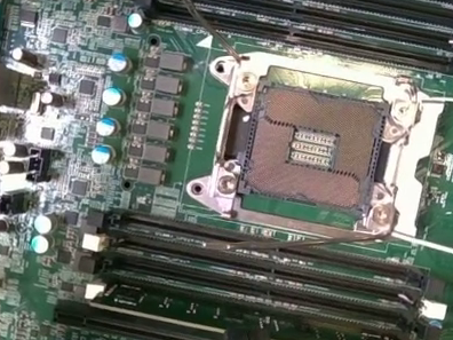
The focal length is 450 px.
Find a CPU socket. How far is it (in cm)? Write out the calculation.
Pixel: (322, 134)
Edge pixels: (220, 127), (416, 164)
Apparent size = √((416 − 220)² + (164 − 127)²) = 199 px
Physical size ≈ 8.7 cm
Depth = focal length × physical size ÷ apparent size = 450 × 8.7 ÷ 199 = 19.7 cm
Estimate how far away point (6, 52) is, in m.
0.210
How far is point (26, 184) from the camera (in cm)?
21.3
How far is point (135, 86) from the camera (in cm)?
20.8
